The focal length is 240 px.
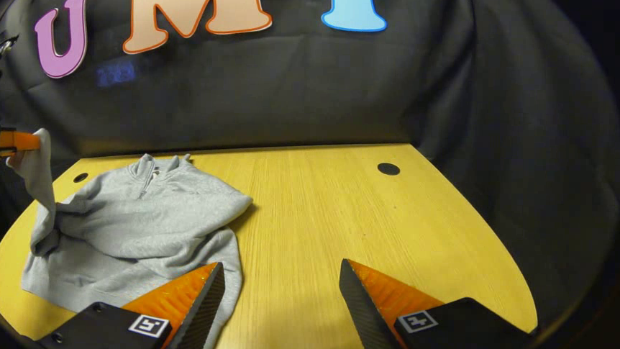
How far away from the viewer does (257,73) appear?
1.608 feet

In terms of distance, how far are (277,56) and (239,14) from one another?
0.510 feet

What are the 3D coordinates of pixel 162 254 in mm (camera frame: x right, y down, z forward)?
(-197, 126, 250)

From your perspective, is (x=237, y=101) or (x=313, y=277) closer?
(x=313, y=277)

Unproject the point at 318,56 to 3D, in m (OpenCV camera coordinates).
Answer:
(0.030, -0.319, 0.488)

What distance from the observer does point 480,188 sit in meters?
0.653

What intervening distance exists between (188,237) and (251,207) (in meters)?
0.152

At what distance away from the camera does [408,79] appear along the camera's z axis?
0.545 meters

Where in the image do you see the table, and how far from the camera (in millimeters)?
(324, 216), 396 millimeters

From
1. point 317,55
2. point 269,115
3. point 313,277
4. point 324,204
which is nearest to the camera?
point 313,277

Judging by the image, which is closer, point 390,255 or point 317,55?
point 390,255

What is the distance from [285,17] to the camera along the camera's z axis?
423 mm

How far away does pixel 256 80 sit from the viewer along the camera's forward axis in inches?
19.62

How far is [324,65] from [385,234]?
0.441 metres

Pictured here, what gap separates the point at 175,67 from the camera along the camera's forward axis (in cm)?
43.5

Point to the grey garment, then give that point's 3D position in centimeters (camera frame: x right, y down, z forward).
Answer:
(138,229), at (-28.8, 11.1, 30.4)

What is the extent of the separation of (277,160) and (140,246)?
38.3 cm

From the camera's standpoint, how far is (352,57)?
49.9 centimetres

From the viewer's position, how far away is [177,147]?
566mm
